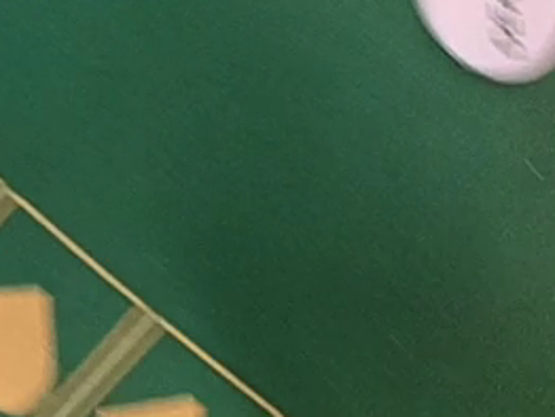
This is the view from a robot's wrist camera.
The surface at (x=373, y=134) lies at a distance from the surface at (x=526, y=185) of about 4.8 cm.
The distance between the lens and the surface at (x=373, y=134) is 17.7 cm.
Of the surface at (x=221, y=98) and the surface at (x=534, y=413), the one sitting further away is the surface at (x=534, y=413).
The estimated depth of the surface at (x=142, y=66) from the camera is 16.2 cm.
